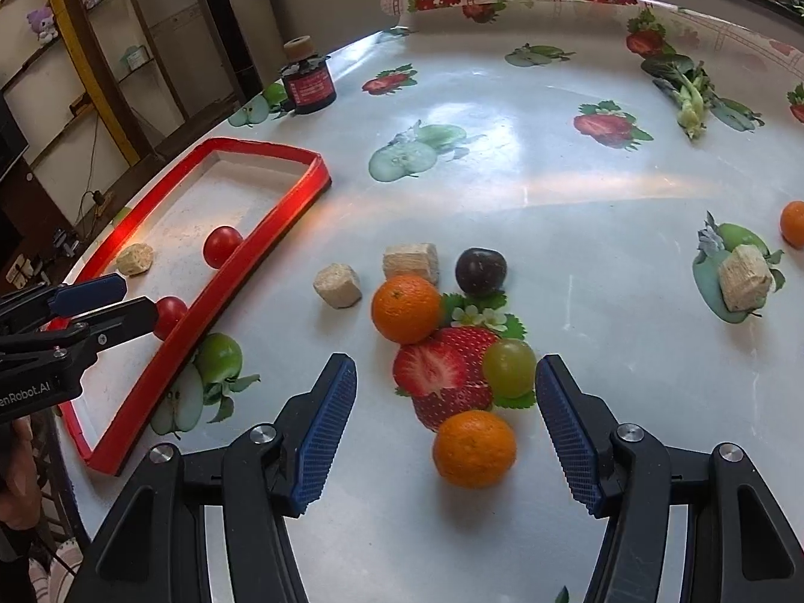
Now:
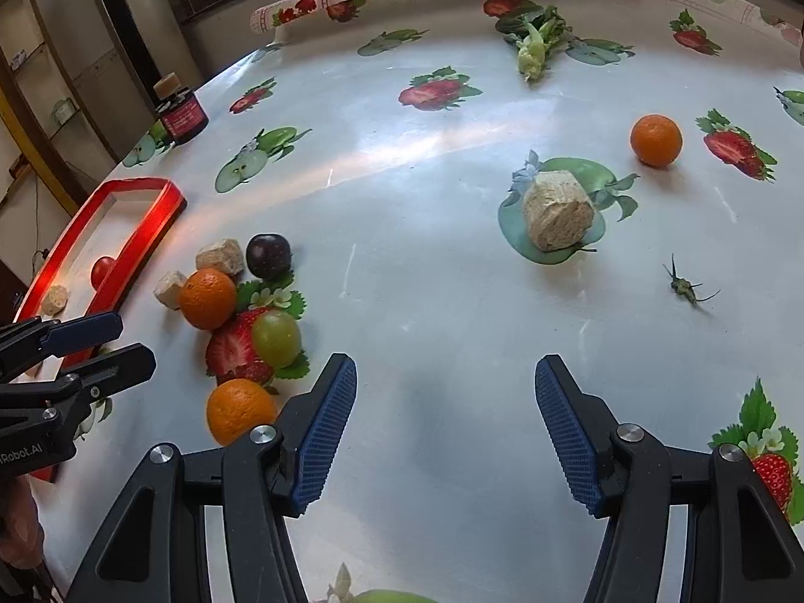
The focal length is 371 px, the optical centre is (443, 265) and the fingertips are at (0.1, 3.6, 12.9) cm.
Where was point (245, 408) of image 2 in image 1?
[501, 446]
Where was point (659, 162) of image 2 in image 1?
[800, 244]
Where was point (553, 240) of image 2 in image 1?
[740, 304]
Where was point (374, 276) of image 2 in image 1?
[595, 313]
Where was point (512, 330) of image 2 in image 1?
[711, 379]
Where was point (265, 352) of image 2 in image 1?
[504, 381]
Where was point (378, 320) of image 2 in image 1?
[606, 357]
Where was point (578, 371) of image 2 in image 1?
[752, 417]
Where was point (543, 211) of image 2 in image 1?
[745, 281]
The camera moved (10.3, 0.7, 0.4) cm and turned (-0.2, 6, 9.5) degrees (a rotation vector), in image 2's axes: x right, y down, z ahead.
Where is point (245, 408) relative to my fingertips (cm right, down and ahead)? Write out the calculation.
Match in image 1: (501, 446)
Lens distortion: too large to triangulate
Estimated depth ≈ 13.2 cm
Right of the camera ≈ -8.4 cm
Down from the camera ≈ 6.0 cm
From the fingertips = (right, down, depth) - fingertips = (-8.4, 6.0, 13.2) - (0.1, 3.6, 12.9) = (-8.5, 2.4, 0.3) cm
Between the fingers? no
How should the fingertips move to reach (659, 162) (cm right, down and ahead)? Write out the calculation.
Match in image 1: (800, 244)
Lens distortion: too large to triangulate
Estimated depth ≈ 20.6 cm
Right of the camera ≈ 14.1 cm
Down from the camera ≈ -6.7 cm
From the fingertips = (right, down, depth) - fingertips = (14.1, -6.7, 20.6) - (0.1, 3.6, 12.9) = (14.0, -10.3, 7.7) cm
Between the fingers? no
